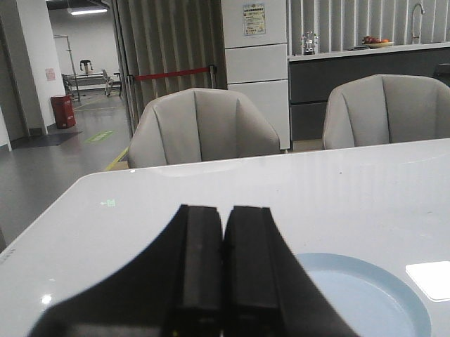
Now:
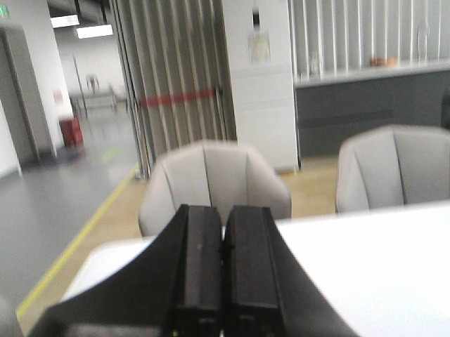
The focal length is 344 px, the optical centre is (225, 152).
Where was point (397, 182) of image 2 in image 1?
[384, 125]
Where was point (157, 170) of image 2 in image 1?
[147, 109]
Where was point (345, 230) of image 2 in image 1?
[331, 156]
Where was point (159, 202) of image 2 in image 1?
[148, 141]
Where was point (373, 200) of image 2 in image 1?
[360, 141]
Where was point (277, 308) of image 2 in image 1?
on the gripper
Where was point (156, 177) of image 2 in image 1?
[146, 116]
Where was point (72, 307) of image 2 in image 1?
on the gripper
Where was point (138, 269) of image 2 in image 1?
on the gripper
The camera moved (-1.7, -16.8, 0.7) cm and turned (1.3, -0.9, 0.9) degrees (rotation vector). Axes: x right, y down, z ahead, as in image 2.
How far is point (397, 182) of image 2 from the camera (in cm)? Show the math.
Same point in image 1: (384, 125)
Lens distortion: small
Without the rotation = (384, 125) rotated by (-1.3, 0.9, -0.9) degrees = (390, 130)
Disparity in y = 130 - 182 = -52 px
Pixels from centre = 130 - 152 = -22 px
Depth = (focal length * move down - pixels from centre * move ahead) / disparity = (344 * (-16.8) - (-22) * 0.7) / (-52) = (-5779.2 - (-15.4)) / (-52) = -5763.8 / (-52) = 110.8 cm
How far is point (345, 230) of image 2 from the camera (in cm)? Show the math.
Same point in image 1: (331, 156)
Lens distortion: small
Without the rotation = (331, 156) rotated by (-1.3, 0.9, -0.9) degrees = (337, 162)
Disparity in y = 162 - 230 = -68 px
Pixels from centre = 162 - 152 = 10 px
Depth = (focal length * move down - pixels from centre * move ahead) / disparity = (344 * (-16.8) - 10 * 0.7) / (-68) = (-5779.2 - 7) / (-68) = -5786.2 / (-68) = 85.1 cm
